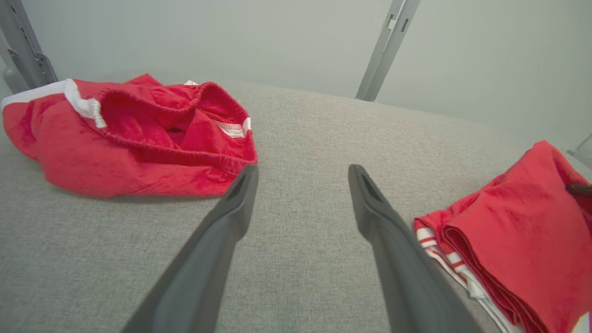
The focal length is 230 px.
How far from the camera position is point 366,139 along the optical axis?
0.332 meters

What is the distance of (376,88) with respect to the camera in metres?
0.763

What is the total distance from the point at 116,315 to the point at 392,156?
32.4 cm

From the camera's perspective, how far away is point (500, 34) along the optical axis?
0.650 m

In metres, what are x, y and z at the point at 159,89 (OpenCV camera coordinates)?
(-0.150, -0.077, 0.246)

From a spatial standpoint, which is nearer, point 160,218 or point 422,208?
point 160,218

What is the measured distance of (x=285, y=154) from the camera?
27.3cm

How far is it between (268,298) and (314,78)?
676mm

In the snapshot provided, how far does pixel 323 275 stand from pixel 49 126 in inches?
10.57

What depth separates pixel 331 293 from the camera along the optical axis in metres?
0.175

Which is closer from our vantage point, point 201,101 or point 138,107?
point 138,107

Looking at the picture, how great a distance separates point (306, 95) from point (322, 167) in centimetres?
20.8

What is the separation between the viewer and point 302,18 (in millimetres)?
614

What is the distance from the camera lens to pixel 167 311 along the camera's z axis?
5.1 cm

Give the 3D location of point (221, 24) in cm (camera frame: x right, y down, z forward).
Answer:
(-20.4, -37.2, 61.2)

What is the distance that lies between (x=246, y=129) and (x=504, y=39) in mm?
870

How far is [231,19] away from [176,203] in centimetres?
58.7

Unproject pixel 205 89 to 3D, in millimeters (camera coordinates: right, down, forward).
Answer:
(-101, -77, 250)

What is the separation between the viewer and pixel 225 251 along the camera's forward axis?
0.071 metres

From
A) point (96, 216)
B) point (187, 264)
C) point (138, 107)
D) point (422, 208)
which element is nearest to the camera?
point (187, 264)

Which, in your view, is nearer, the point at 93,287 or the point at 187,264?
the point at 187,264

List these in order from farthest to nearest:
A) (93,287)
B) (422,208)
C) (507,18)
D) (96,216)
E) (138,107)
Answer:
(507,18) → (422,208) → (138,107) → (96,216) → (93,287)

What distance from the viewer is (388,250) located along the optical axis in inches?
2.66
